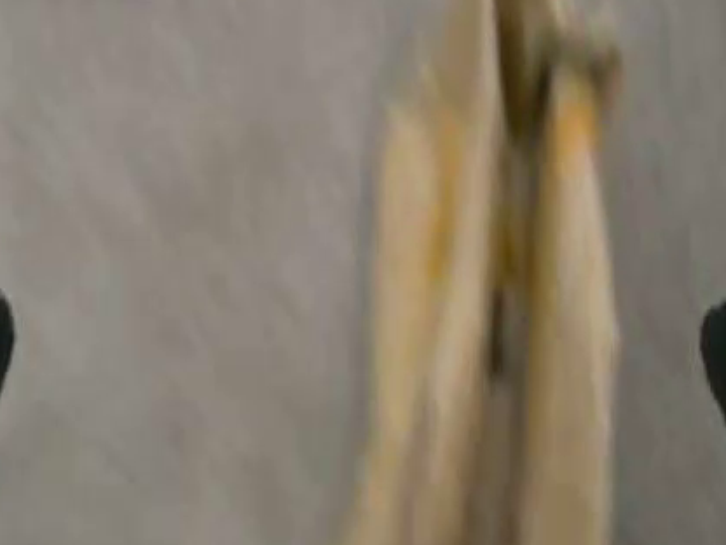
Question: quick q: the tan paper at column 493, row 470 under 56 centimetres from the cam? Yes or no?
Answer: yes

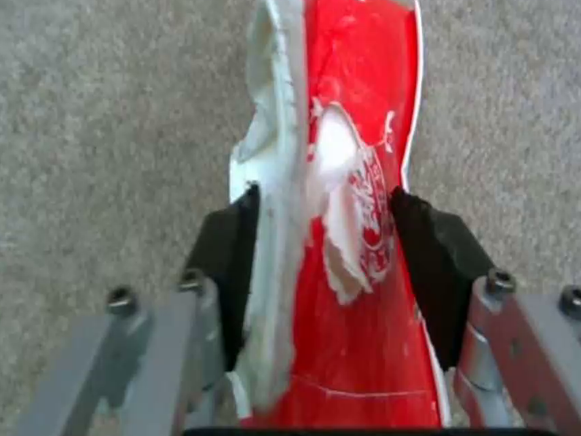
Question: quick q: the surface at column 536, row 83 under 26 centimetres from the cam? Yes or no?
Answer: yes

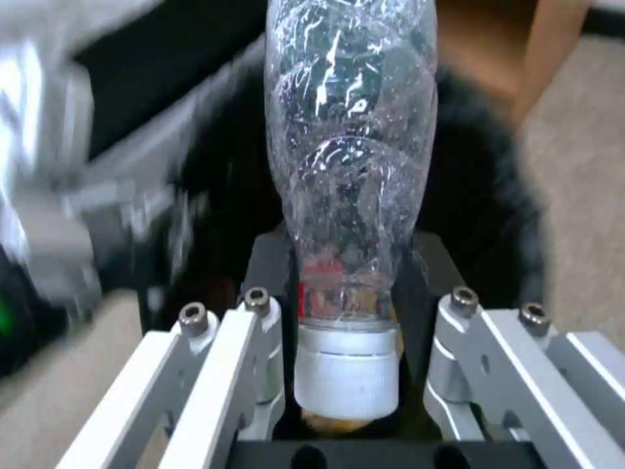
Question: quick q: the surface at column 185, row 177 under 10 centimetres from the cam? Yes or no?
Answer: no

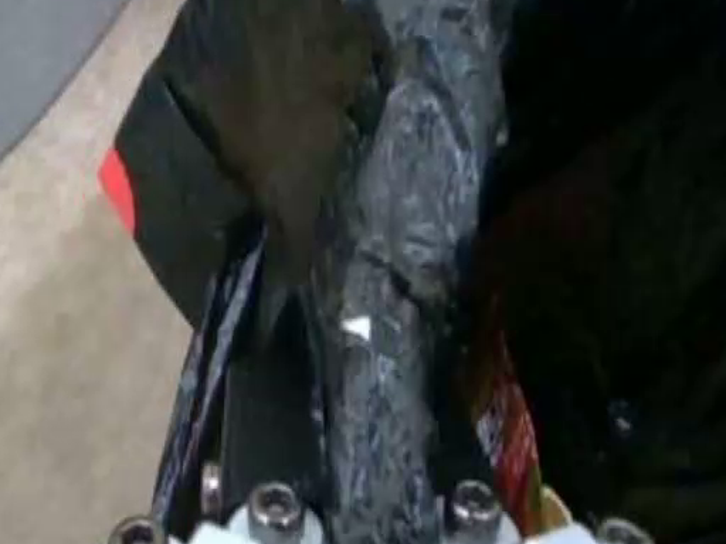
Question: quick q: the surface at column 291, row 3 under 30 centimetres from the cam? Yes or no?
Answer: yes

